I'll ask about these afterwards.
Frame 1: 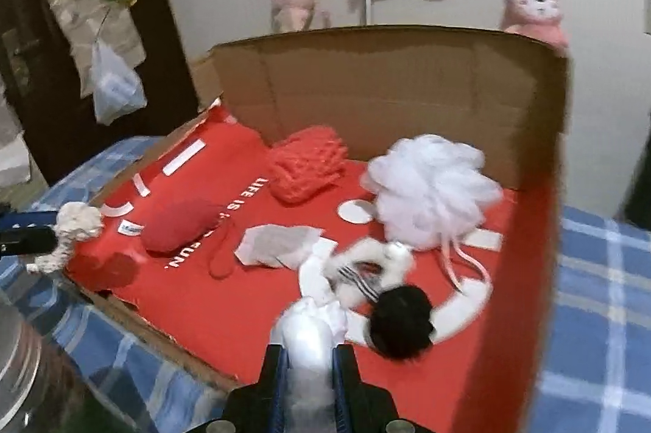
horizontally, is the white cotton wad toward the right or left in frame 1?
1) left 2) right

1)

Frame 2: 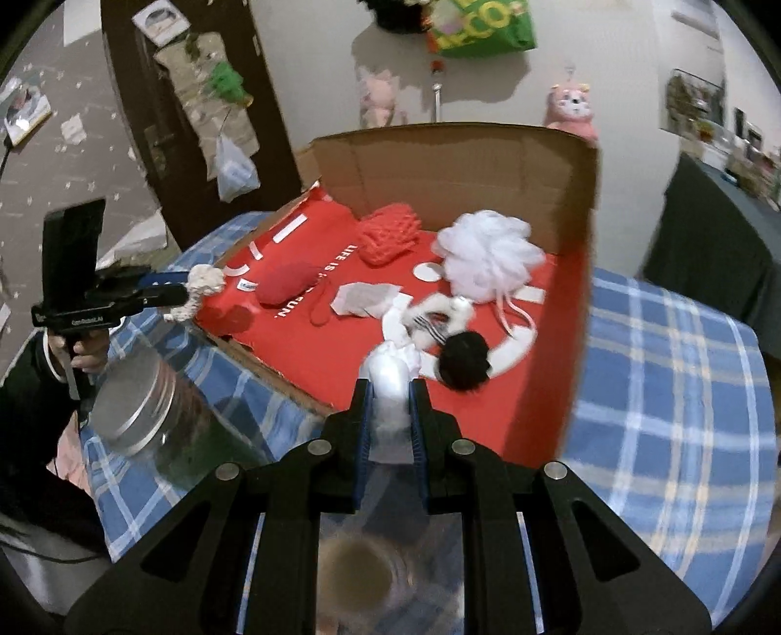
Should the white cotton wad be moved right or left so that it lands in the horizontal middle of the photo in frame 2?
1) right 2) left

1)

